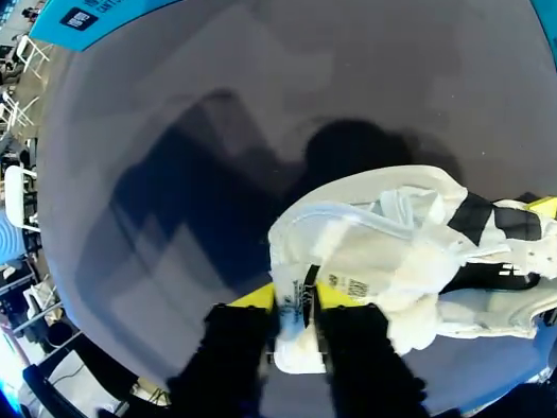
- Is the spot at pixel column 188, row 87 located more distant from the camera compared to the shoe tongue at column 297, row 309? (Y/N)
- Y
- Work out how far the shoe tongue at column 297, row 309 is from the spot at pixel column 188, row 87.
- approximately 7.8 inches
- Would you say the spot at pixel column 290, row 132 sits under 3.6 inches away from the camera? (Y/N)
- N
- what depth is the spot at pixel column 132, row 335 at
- approximately 10.7 inches
